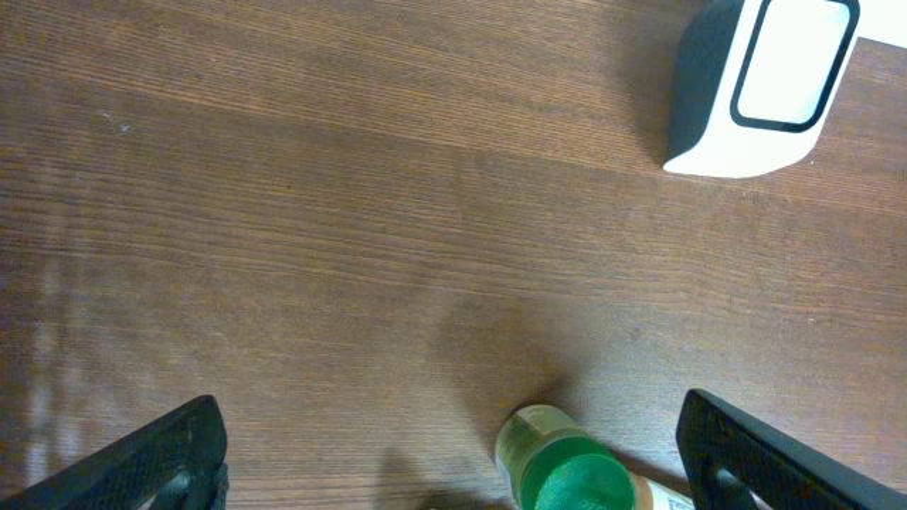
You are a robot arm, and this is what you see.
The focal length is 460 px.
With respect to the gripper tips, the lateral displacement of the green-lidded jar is 6.3 cm to the right.
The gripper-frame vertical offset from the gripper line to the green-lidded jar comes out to 16.2 cm down.
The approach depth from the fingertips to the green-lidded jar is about 11.6 cm.
